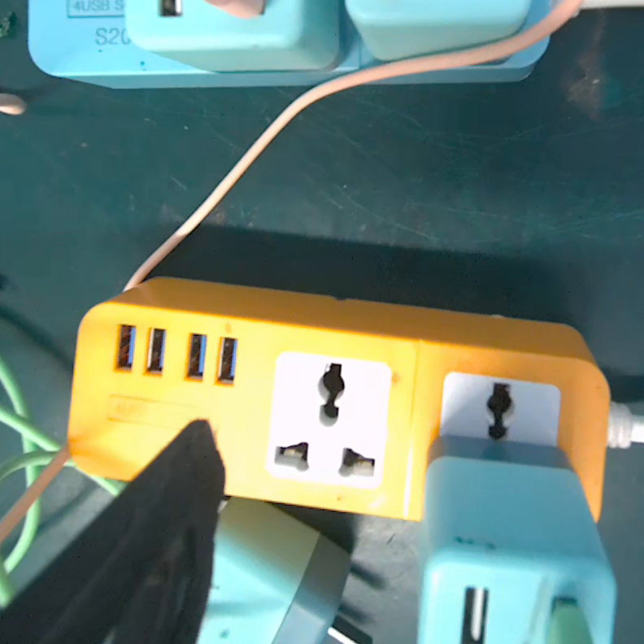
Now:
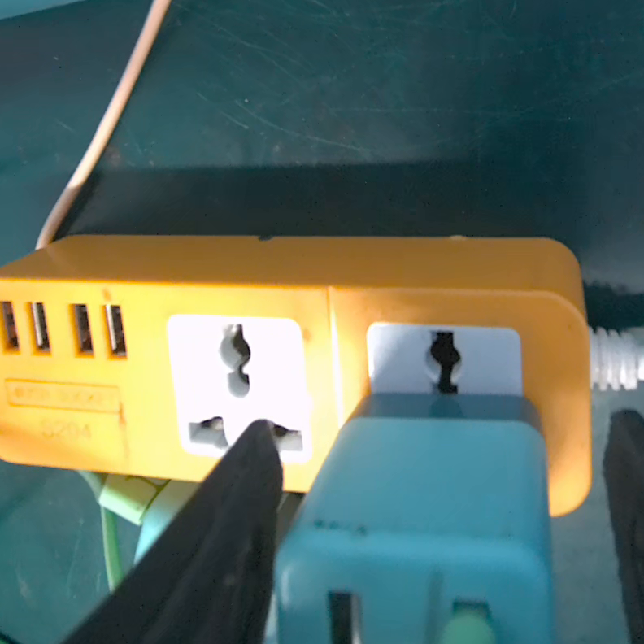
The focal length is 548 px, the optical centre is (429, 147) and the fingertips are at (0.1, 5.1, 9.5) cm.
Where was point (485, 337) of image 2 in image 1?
[533, 391]
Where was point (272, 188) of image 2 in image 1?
[352, 259]
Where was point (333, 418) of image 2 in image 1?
[405, 451]
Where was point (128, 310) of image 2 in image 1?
[243, 343]
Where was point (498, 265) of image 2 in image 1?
[542, 339]
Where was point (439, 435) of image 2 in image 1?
[510, 472]
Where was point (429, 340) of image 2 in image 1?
[490, 390]
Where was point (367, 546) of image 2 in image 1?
[496, 557]
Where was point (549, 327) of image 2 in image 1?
[582, 387]
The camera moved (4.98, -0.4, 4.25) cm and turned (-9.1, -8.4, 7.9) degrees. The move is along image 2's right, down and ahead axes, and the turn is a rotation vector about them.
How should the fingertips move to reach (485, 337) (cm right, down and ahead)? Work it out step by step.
In image 1: (533, 391)
Lens distortion: small
Without the rotation = (533, 391) rotated by (9.1, 8.4, -7.9) degrees = (638, 279)
Shift in x = 638 − 485 = 153 px
Pixels from centre = 638 − 429 = 209 px
Depth = (focal length × move right − pixels from centre × move ahead) / shift = (548 × 4.98 − 209 × 4.25) / 153 = (2729.04 − 888.25) / 153 = 1840.79 / 153 = 12.0 cm
Right of the camera ≈ 1.2 cm
Down from the camera ≈ 3.9 cm
From the fingertips = (right, down, depth) − fingertips = (1.2, 3.9, 12.0) − (0.1, 5.1, 9.5) = (1.1, -1.2, 2.5) cm
Between the fingers? no
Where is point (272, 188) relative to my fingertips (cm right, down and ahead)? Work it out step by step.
In image 1: (352, 259)
Lens distortion: small
Without the rotation = (352, 259) rotated by (9.1, 8.4, -7.9) degrees = (443, 174)
Shift in x = 443 − 272 = 171 px
Pixels from centre = 443 − 429 = 14 px
Depth = (focal length × move right − pixels from centre × move ahead) / shift = (548 × 4.98 − 14 × 4.25) / 171 = (2729.04 − 59.5) / 171 = 2669.54 / 171 = 15.6 cm
Right of the camera = (x − centre x) × depth / focal length = (272 − 429) × 15.6 / 548 = -4.5 cm
Down from the camera = (y − centre y) × depth / focal length = (188 − 147) × 15.6 / 548 = 1.2 cm
From the fingertips = (right, down, depth) − fingertips = (-4.5, 1.2, 15.6) − (0.1, 5.1, 9.5) = (-4.6, -3.9, 6.1) cm
Between the fingers? no
